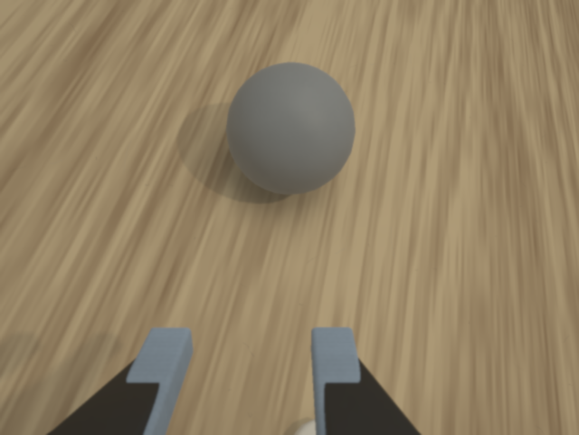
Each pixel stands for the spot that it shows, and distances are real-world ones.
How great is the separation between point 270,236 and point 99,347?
3.79 inches

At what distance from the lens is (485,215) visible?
0.27 meters

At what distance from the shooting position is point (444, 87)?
0.32m

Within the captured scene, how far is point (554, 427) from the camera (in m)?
0.22

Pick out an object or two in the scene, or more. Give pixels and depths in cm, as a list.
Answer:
- ball [290,128]: 18.6 cm

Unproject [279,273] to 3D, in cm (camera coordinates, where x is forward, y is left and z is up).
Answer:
(21.8, 0.5, -2.9)

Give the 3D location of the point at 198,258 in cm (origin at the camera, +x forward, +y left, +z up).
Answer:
(21.1, 4.6, -2.1)

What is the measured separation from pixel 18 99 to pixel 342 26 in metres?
0.22

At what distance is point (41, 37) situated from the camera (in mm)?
248

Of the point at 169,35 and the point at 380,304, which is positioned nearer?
the point at 380,304

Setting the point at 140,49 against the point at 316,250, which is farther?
the point at 140,49

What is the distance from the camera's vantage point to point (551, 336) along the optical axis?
0.787 ft

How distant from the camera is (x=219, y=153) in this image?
0.24m

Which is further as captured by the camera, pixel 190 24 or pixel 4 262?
pixel 190 24

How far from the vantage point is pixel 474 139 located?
299 mm

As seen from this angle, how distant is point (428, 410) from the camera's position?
204 mm

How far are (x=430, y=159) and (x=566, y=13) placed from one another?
0.27m

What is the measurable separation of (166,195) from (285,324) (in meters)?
0.09
